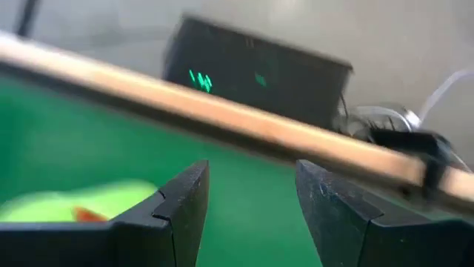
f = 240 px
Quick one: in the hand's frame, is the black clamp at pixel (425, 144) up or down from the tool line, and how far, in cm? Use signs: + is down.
4.1
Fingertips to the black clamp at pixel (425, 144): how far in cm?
22.7
